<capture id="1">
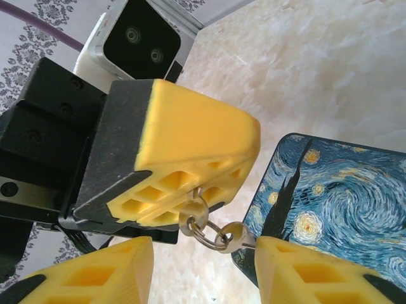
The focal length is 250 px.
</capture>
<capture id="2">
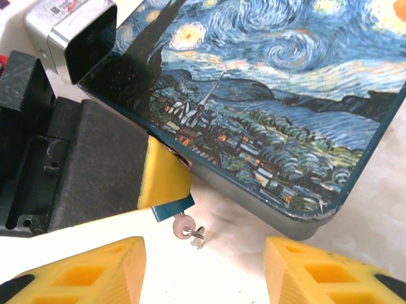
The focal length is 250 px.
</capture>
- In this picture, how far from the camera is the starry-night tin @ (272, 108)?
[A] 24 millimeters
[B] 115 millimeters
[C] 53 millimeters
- [B] 115 millimeters
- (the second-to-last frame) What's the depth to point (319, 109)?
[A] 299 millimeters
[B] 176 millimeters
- [A] 299 millimeters
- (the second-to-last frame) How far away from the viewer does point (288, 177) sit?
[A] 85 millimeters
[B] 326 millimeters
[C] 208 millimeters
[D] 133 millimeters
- [C] 208 millimeters
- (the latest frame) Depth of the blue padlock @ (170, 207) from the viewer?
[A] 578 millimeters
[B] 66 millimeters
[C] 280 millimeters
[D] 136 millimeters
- [D] 136 millimeters
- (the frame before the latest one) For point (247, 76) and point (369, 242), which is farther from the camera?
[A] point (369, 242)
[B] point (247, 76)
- [B] point (247, 76)
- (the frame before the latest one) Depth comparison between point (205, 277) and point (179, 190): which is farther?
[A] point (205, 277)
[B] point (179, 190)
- [A] point (205, 277)
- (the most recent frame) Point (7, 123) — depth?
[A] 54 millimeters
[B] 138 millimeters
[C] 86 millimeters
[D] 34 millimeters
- [C] 86 millimeters
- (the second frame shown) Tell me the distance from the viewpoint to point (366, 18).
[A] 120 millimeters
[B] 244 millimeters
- [A] 120 millimeters
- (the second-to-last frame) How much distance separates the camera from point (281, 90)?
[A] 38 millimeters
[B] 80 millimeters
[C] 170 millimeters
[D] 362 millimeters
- [D] 362 millimeters
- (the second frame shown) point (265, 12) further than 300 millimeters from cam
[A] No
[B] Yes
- [A] No
